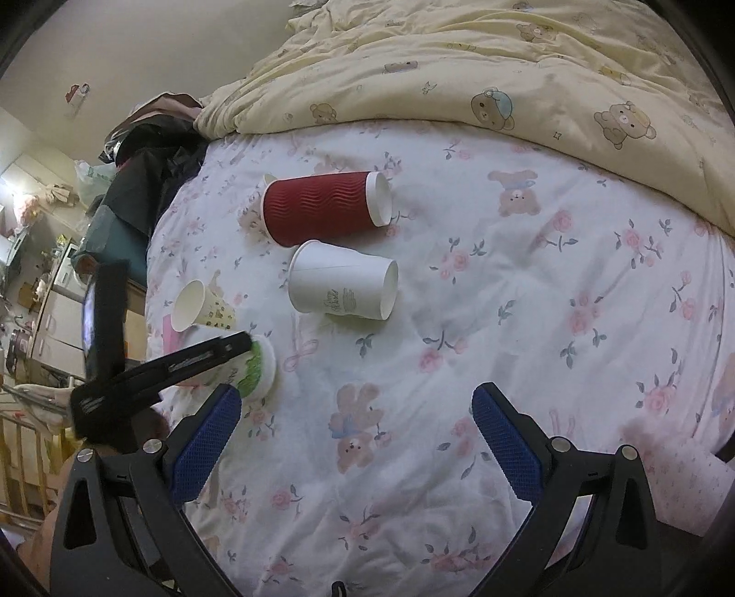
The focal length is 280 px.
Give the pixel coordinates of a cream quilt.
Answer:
[483,64]

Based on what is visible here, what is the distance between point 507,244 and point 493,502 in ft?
0.675

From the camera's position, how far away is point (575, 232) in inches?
7.18

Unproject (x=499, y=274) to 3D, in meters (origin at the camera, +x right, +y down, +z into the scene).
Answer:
(0.119, -0.025, 0.213)

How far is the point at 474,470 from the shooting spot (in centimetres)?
16.5

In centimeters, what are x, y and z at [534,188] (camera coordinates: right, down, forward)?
(17.0, -11.2, 21.3)

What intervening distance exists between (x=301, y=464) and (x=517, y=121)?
41.0cm

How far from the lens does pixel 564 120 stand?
18.0 centimetres

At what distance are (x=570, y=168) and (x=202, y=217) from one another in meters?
0.627

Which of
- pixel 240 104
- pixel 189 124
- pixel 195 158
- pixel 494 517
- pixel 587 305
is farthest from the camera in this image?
pixel 189 124

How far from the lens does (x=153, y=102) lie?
76.5 cm

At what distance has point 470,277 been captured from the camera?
0.227 meters

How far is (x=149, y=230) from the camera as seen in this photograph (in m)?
0.581

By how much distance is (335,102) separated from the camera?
1.188 ft

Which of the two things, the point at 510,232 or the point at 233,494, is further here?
the point at 233,494

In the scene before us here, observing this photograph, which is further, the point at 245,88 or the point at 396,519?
the point at 245,88

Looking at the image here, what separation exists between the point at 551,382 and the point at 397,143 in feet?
1.052

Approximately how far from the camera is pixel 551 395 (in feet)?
0.510
